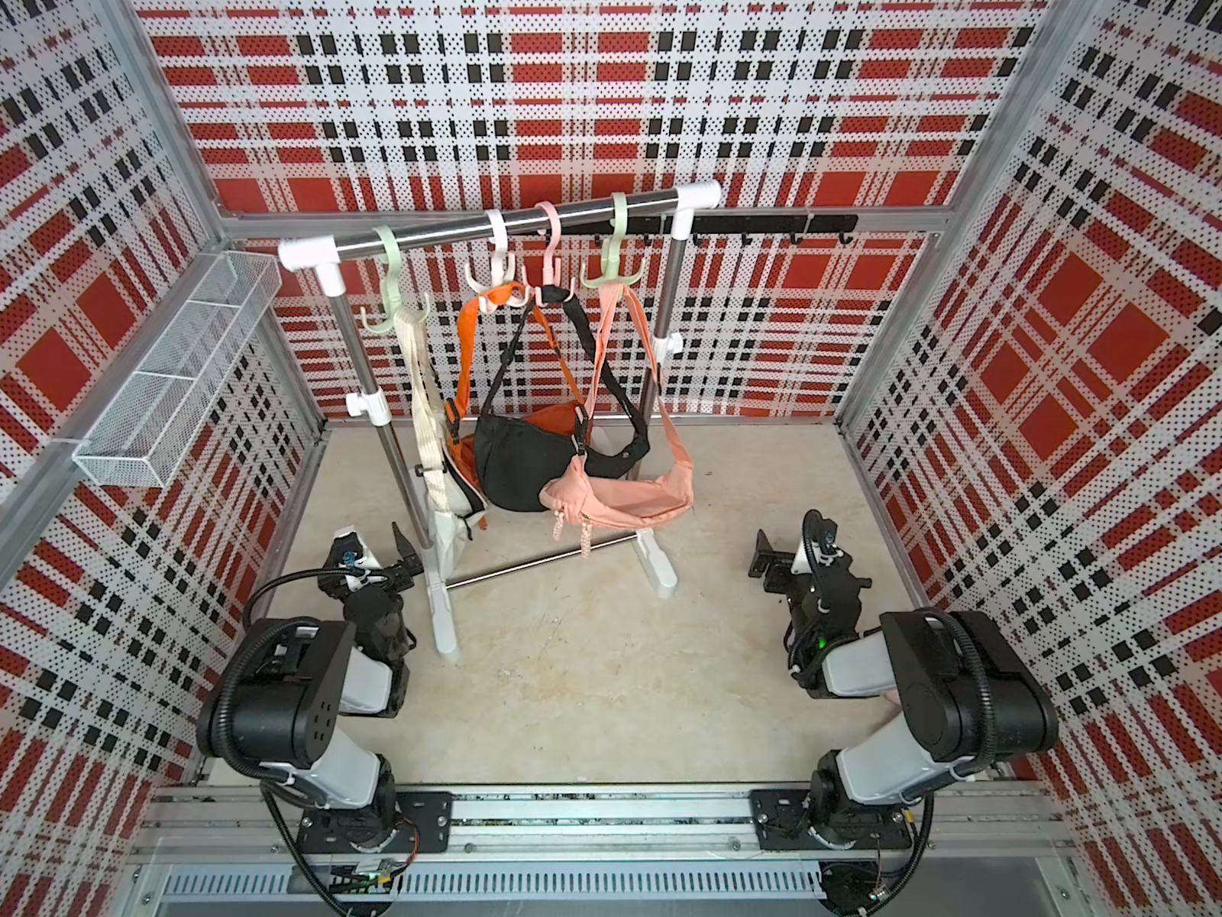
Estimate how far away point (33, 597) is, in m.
0.60
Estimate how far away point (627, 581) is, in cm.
99.2
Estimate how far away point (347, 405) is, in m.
0.70
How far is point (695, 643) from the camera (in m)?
0.93
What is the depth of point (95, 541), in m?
0.69
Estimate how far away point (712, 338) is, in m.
1.14
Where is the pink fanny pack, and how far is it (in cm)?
(586, 496), 80.1 cm
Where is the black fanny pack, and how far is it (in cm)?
(515, 461), 83.4 cm
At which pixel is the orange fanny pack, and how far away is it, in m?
(464, 444), 0.829 m
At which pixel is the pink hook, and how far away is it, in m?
(552, 274), 0.649 m
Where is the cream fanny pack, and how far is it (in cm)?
(447, 499), 74.1 cm
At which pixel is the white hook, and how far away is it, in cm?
(501, 267), 64.7 cm
